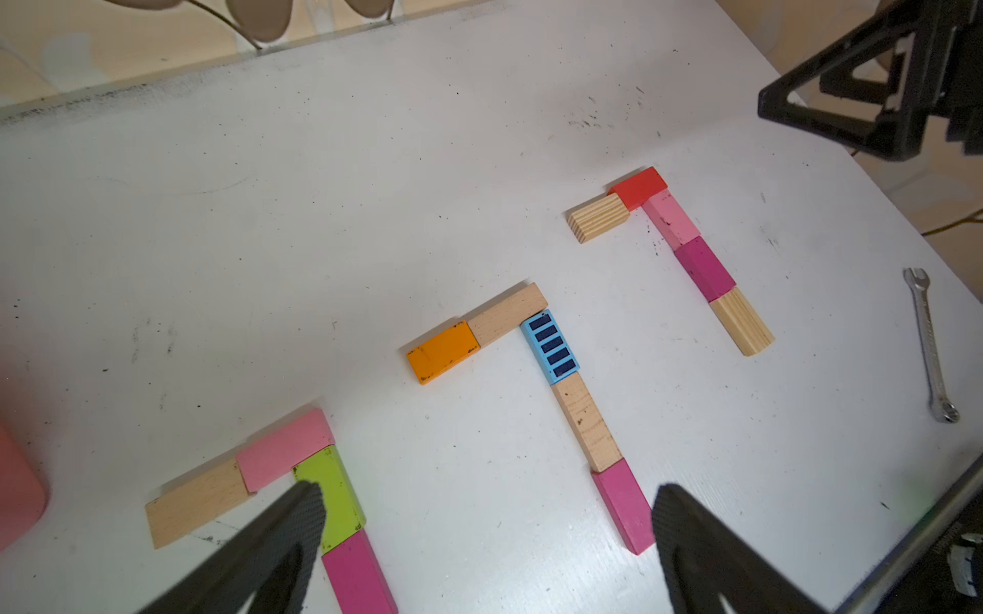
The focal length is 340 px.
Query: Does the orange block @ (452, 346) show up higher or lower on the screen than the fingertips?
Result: higher
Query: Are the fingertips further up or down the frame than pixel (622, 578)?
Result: up
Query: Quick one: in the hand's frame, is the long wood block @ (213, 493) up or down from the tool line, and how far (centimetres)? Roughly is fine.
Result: down: 13
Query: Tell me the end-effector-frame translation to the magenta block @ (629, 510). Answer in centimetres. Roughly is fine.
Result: right: 11, down: 17 and forward: 11
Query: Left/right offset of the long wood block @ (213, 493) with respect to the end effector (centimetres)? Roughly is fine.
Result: left: 19
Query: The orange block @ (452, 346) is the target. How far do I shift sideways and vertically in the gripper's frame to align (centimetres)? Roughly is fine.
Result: left: 3 and down: 7
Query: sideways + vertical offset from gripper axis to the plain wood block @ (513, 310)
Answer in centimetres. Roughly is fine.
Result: right: 2 and down: 6
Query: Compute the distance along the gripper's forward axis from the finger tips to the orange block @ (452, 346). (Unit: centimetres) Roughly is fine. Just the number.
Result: 18
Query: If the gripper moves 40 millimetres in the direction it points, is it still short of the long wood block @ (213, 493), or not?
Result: yes
